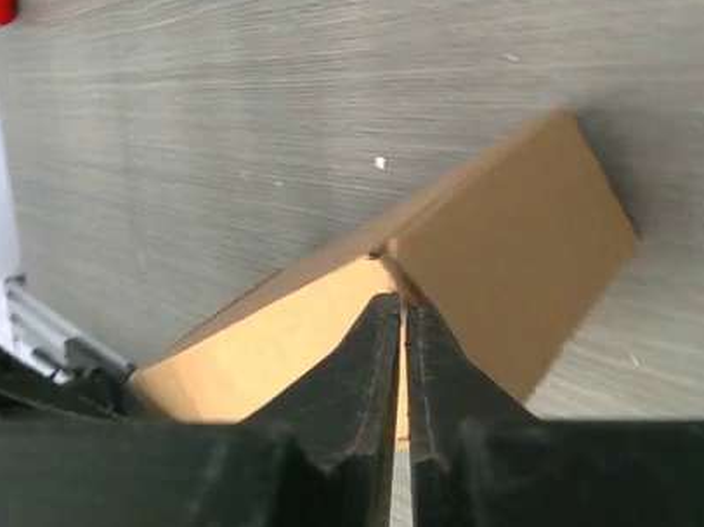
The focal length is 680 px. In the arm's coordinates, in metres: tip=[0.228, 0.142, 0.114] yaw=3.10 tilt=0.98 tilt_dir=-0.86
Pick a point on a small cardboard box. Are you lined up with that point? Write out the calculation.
Small cardboard box: pixel (512, 243)
Spot straight below the gripper: (497, 281)
Offset right in the image: about -0.003 m
Offset up in the image: about 0.007 m
Image right, in the arm's axes = (cos(yaw), sin(yaw)) = (cos(3.10), sin(3.10)) = (-0.999, 0.042)
Image up, in the arm's axes = (-sin(yaw), cos(yaw)) = (-0.042, -0.999)
Move = offset right * image right + offset up * image up = -0.003 * (-0.999, 0.042) + 0.007 * (-0.042, -0.999) = (0.003, -0.007) m
New position = tip + move = (0.228, 0.142) + (0.003, -0.007) = (0.231, 0.135) m
Distance to move = sqrt(0.003^2 + (-0.007)^2) = 0.008 m
Lined up (within 0.02 m)? 0.008 < 0.02, so yes
